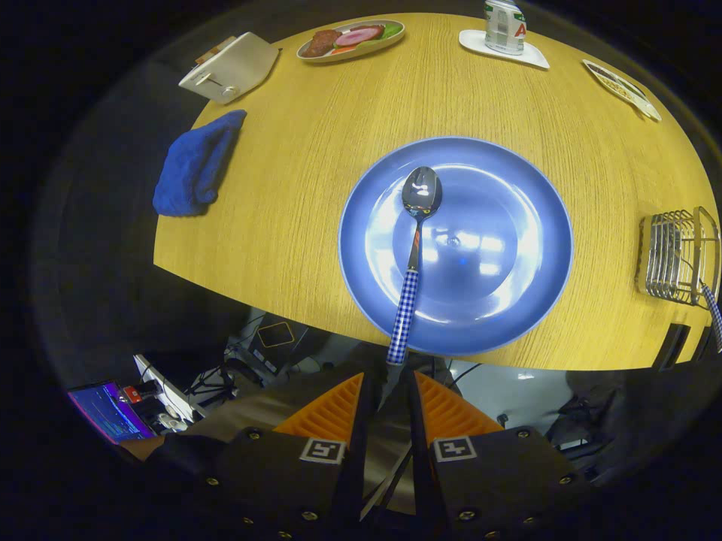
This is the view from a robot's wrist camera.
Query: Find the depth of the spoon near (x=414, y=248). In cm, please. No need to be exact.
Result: 22 cm.
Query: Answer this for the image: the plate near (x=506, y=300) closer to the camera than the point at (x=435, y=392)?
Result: No.
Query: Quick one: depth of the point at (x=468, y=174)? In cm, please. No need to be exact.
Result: 20 cm.
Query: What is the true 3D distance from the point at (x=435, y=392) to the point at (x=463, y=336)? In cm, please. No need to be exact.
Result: 11 cm.
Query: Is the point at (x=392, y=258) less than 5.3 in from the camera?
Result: No.
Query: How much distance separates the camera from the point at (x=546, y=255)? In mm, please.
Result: 177 mm.
